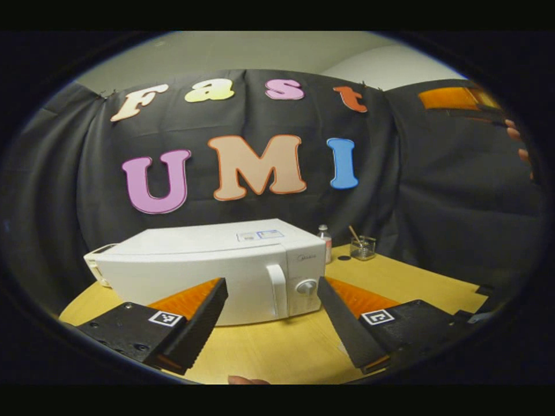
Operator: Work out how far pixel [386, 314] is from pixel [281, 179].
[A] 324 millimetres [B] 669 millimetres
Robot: B
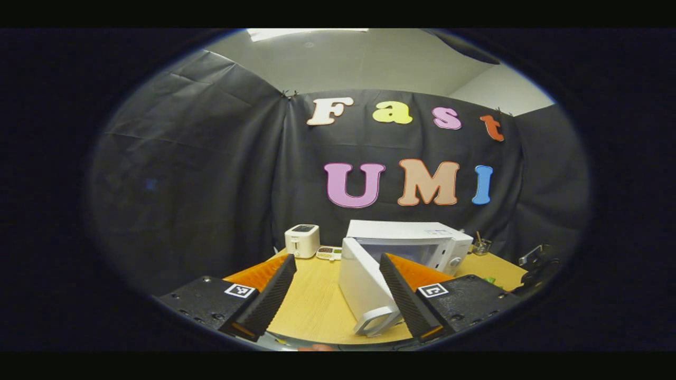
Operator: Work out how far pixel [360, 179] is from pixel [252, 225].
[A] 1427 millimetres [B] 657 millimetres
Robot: B
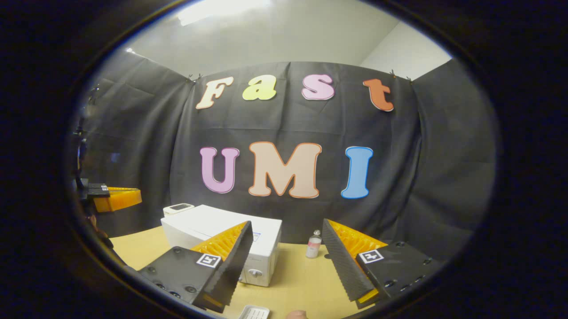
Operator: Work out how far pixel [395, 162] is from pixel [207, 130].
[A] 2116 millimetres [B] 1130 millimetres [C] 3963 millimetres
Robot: B
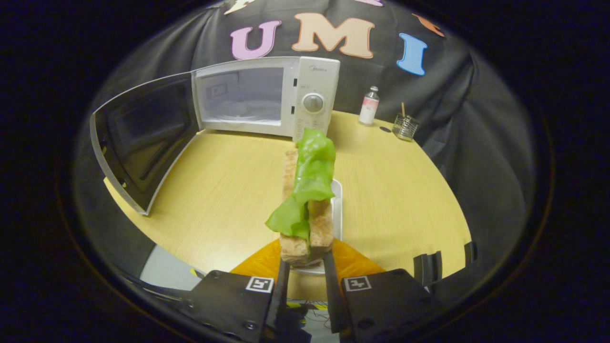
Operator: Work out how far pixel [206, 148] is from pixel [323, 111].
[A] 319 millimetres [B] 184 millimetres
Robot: A
